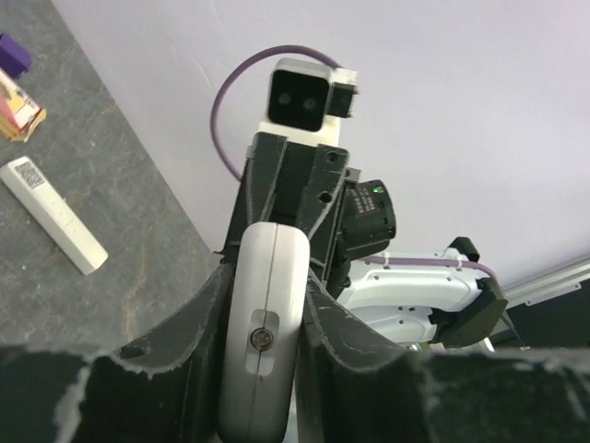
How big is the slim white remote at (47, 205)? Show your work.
Actual size ≈ 14.8 cm
Edge pixels: (9, 162), (99, 266)
Size in pixels = √((99 − 9)² + (266 − 162)²) = 138 px
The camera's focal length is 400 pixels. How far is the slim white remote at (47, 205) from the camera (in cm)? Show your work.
Depth = focal length × actual size ÷ size in pixels = 400 × 14.8 ÷ 138 = 42.9 cm
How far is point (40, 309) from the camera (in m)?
0.400
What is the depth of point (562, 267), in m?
0.768
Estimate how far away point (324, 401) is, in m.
0.066
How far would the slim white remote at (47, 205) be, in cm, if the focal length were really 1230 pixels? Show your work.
Depth = focal length × actual size ÷ size in pixels = 1230 × 14.8 ÷ 138 = 131.9 cm
